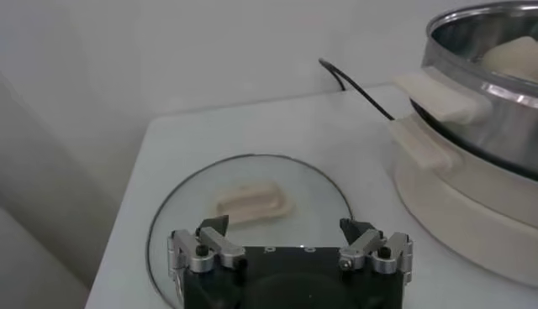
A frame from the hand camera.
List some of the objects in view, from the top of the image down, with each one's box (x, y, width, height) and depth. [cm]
stainless steel steamer pot: [403, 2, 135, 178], 22.8 cm
cream electric cooker: [390, 2, 148, 284], 26.3 cm
beige food item: [481, 36, 57, 47], 32.7 cm
black power cord: [319, 58, 75, 63], 50.9 cm
glass pot lid: [145, 154, 207, 154], 38.7 cm
beige food item: [216, 181, 77, 43], 35.1 cm

